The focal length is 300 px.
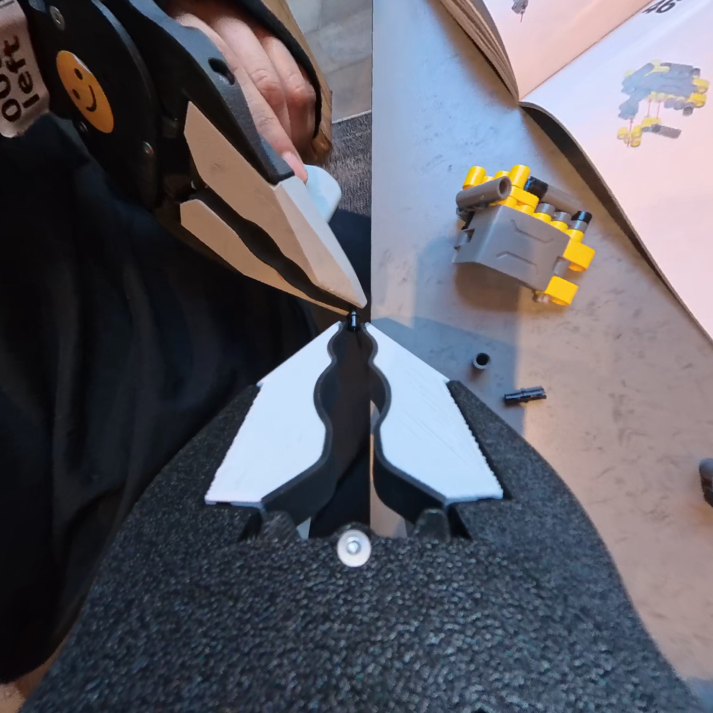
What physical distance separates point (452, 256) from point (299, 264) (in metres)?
0.076

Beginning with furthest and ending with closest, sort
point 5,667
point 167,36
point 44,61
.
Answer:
point 5,667
point 44,61
point 167,36

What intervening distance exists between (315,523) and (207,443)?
0.130 metres

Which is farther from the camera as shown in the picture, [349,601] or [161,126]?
[161,126]

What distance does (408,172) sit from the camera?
16.0 cm

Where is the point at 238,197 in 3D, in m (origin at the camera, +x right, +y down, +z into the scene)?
(-0.051, -0.069, 0.129)

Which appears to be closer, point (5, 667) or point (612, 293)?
point (612, 293)

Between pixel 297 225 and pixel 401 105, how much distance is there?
102 millimetres

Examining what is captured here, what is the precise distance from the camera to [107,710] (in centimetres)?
3.6

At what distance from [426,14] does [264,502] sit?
0.240 m

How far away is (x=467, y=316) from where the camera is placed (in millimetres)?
148

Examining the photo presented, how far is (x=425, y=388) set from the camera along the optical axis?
9.4 cm

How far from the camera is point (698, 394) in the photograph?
0.116 metres

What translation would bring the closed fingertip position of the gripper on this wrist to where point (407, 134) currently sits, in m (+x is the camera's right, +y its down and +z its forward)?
(0.028, -0.105, 0.008)

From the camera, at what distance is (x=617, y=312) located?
126mm

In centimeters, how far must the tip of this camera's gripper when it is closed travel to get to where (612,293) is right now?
11.3

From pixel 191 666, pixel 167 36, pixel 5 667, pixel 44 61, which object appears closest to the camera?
pixel 191 666

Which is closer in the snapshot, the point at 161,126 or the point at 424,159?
the point at 161,126

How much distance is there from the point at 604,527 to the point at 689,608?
36 millimetres

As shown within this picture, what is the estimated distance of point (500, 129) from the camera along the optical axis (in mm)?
145

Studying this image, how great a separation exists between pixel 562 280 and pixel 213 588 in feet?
0.496

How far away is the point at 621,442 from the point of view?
12.4cm

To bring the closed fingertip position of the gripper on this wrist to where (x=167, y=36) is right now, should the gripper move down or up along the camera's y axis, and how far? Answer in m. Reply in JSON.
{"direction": "up", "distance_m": 0.091}

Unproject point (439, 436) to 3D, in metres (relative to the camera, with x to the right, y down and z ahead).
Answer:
(0.021, 0.021, 0.078)

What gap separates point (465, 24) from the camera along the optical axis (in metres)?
0.148

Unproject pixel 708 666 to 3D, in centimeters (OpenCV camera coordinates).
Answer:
(13.2, 11.6, 11.2)

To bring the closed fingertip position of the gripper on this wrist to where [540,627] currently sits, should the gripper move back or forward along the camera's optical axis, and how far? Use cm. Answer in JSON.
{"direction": "back", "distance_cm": 11.0}
